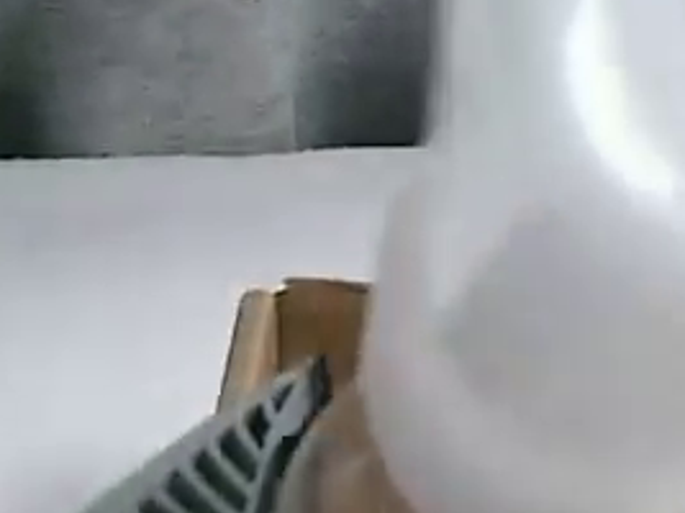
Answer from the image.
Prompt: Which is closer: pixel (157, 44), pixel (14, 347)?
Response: Pixel (14, 347).

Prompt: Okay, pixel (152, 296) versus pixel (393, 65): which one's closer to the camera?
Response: Pixel (152, 296).

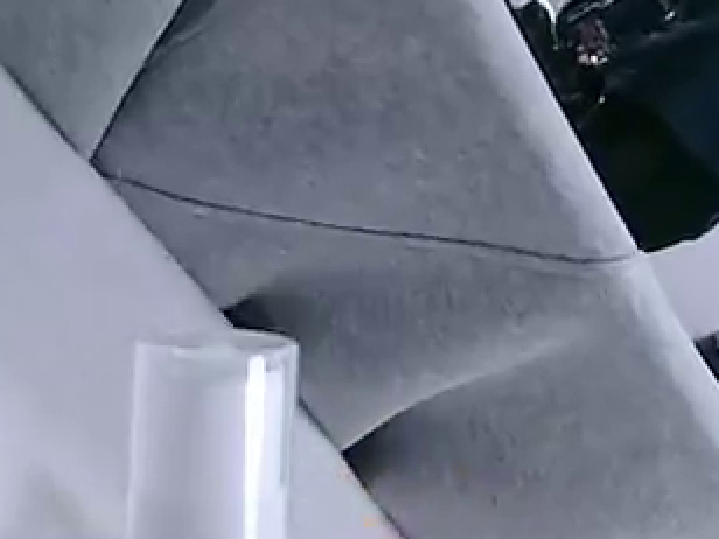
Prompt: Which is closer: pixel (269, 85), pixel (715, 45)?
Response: Pixel (269, 85).

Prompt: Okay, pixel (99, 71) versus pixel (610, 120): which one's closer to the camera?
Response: Pixel (99, 71).

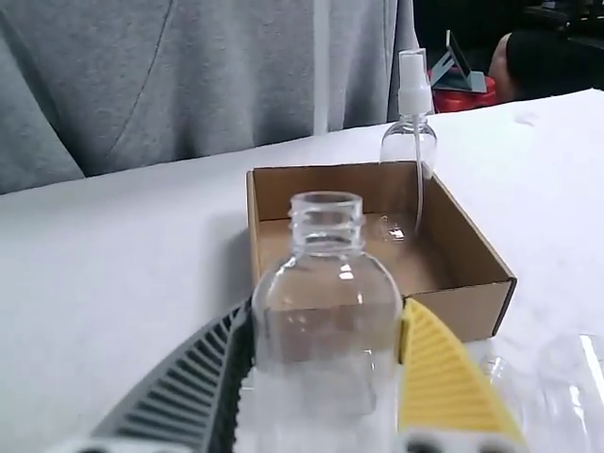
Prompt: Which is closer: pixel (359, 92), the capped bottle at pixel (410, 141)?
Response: The capped bottle at pixel (410, 141).

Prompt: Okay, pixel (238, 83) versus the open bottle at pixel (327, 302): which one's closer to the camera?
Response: The open bottle at pixel (327, 302).

